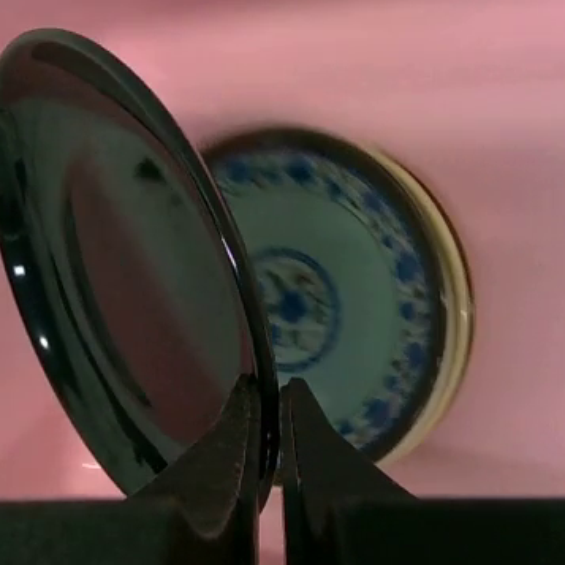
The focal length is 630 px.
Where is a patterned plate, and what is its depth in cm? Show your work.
Pixel: (369, 318)
Opposite edges: (305, 130), (412, 435)
Apparent size = √((412 − 305)² + (435 − 130)²) = 323 px
True size ≈ 12.5 cm
Distance = focal length × true size ÷ apparent size = 630 × 12.5 ÷ 323 = 24.4 cm
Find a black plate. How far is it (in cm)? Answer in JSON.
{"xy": [130, 271], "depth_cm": 18.9}
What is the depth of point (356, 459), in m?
0.093
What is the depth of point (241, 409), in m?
0.118
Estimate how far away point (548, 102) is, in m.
0.252
